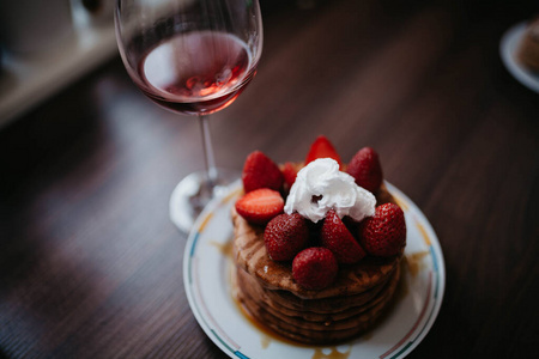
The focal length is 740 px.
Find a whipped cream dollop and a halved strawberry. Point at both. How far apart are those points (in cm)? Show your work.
Whipped cream dollop: pixel (328, 193), depth ≈ 46.7 cm
Halved strawberry: pixel (340, 239), depth ≈ 45.3 cm
Difference across the image ≈ 2.9 cm
Depth difference = 46.7 - 45.3 = 1.4 cm
Distance = √(difference across the image² + depth difference²) = √(2.9² + 1.4²) = 3.2 cm
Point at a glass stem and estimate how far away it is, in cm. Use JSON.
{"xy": [209, 152], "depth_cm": 60.2}
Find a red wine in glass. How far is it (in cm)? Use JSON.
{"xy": [195, 71], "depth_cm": 52.0}
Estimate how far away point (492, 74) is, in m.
0.69
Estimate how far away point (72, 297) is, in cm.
52.6
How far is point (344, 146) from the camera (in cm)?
62.7
